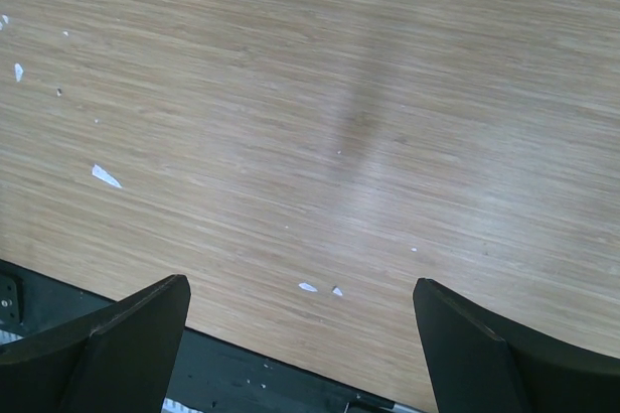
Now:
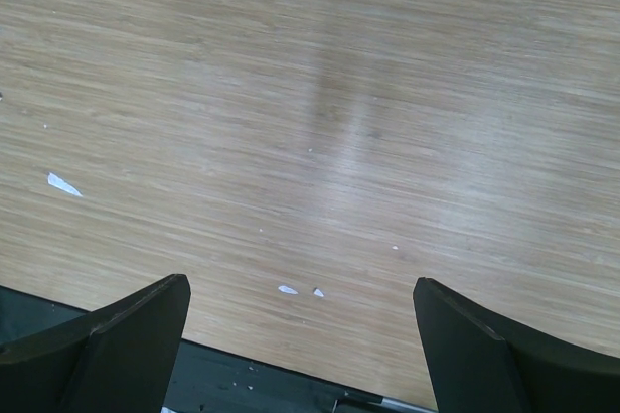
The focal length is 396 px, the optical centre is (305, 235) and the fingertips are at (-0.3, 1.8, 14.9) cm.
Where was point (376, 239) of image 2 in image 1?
[396, 240]
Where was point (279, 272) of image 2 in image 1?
[301, 269]
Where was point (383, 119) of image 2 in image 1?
[409, 125]
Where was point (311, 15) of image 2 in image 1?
[348, 29]
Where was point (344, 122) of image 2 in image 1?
[372, 127]
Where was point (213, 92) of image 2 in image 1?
[253, 95]
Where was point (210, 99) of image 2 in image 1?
[250, 101]
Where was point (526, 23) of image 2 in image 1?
[545, 42]
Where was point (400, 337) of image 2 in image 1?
[413, 340]
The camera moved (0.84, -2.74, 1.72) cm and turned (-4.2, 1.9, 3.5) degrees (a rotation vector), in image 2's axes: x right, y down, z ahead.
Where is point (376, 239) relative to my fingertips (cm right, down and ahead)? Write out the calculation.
Match in image 1: (396, 240)
Lens distortion: small
With the camera's turn undone = (396, 240) rotated by (4.2, -1.9, -3.5) degrees = (382, 206)
Disparity in y = 206 - 239 = -33 px
Pixels from centre = 206 - 235 = -29 px
Depth = (focal length * move down - pixels from centre * move ahead) / disparity = (396 * (-2.74) - (-29) * 1.72) / (-33) = (-1085.04 - (-49.88)) / (-33) = -1035.16 / (-33) = 31.4 cm
Right of the camera = (x - centre x) * depth / focal length = (376 - 305) * 31.4 / 396 = 5.6 cm
Down from the camera = (y - centre y) * depth / focal length = (239 - 235) * 31.4 / 396 = 0.3 cm
From the fingertips = (right, down, depth) - fingertips = (5.6, 0.3, 31.4) - (-0.3, 1.8, 14.9) = (5.9, -1.5, 16.5) cm
Is that point where the fingertips would close? no
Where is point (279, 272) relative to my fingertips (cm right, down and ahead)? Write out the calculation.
Match in image 1: (301, 269)
Lens distortion: small
With the camera's turn undone = (301, 269) rotated by (4.2, -1.9, -3.5) degrees = (289, 241)
Disparity in y = 241 - 272 = -31 px
Pixels from centre = 241 - 235 = 6 px
Depth = (focal length * move down - pixels from centre * move ahead) / disparity = (396 * (-2.74) - 6 * 1.72) / (-31) = (-1085.04 - 10.32) / (-31) = -1095.36 / (-31) = 35.3 cm
Right of the camera = (x - centre x) * depth / focal length = (279 - 305) * 35.3 / 396 = -2.3 cm
Down from the camera = (y - centre y) * depth / focal length = (272 - 235) * 35.3 / 396 = 3.3 cm
From the fingertips = (right, down, depth) - fingertips = (-2.3, 3.3, 35.3) - (-0.3, 1.8, 14.9) = (-2.0, 1.5, 20.4) cm
Is that point where the fingertips would close? no
